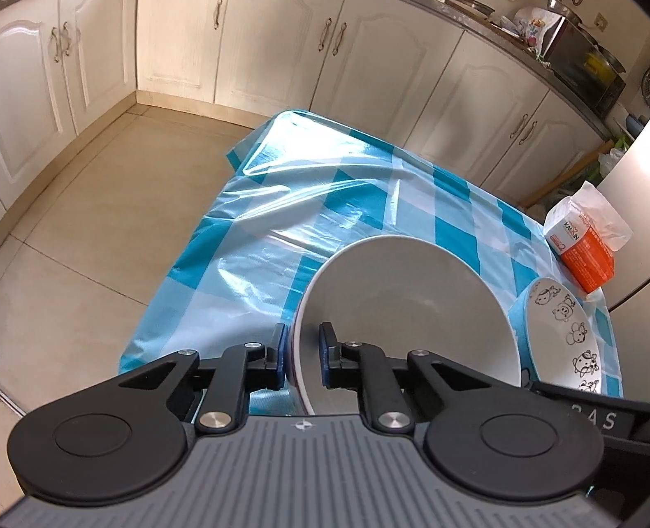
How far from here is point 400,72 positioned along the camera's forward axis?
0.866m

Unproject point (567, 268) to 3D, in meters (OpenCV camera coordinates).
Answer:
(0.351, 0.008, 0.341)

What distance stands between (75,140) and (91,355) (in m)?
0.796

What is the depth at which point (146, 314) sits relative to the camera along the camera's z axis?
151mm

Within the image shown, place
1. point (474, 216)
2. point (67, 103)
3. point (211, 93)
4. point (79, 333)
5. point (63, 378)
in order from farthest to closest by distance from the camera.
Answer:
1. point (211, 93)
2. point (67, 103)
3. point (79, 333)
4. point (63, 378)
5. point (474, 216)

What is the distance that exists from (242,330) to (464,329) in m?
0.128

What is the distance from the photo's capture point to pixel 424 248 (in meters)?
0.166

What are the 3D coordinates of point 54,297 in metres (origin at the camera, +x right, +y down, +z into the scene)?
(-0.713, 0.092, 0.575)

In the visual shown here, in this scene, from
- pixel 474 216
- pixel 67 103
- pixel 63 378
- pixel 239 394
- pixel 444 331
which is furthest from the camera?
pixel 67 103

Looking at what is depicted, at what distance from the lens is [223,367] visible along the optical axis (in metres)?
0.086

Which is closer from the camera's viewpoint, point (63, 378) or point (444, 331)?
point (444, 331)

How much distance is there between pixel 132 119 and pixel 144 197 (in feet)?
1.737

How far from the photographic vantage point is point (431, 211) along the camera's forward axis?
290 millimetres

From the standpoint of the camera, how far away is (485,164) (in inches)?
42.48

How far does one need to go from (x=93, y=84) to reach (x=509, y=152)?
1597 millimetres

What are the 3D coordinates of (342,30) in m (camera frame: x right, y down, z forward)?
(0.065, -0.747, 0.776)

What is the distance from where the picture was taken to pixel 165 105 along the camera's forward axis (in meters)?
1.071

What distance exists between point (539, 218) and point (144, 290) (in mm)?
1324

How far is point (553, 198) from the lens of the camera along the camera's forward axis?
3.157 feet

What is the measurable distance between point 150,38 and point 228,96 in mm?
434

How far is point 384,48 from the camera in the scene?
0.806m

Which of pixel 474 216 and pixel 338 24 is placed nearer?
pixel 474 216
